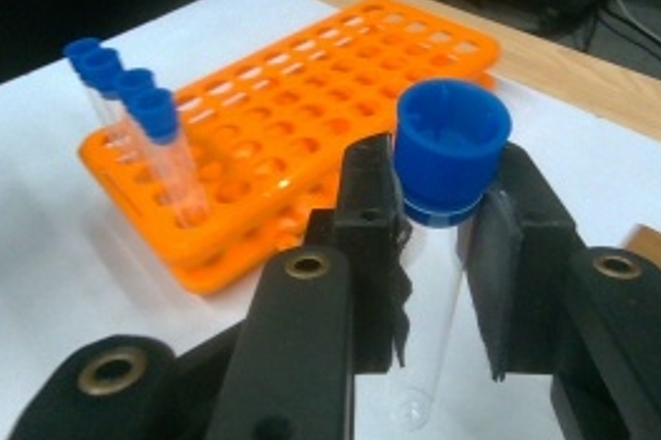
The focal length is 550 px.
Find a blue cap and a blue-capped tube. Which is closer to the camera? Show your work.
Blue cap: pixel (453, 132), depth ≈ 8.6 cm
Blue-capped tube: pixel (152, 109), depth ≈ 21.3 cm
Comparison: 8.6 < 21.3
Closer to the camera: blue cap
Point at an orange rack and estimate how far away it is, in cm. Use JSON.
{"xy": [275, 114], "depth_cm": 31.7}
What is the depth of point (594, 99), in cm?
41.4
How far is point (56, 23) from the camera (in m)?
0.978
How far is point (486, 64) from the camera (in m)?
0.349
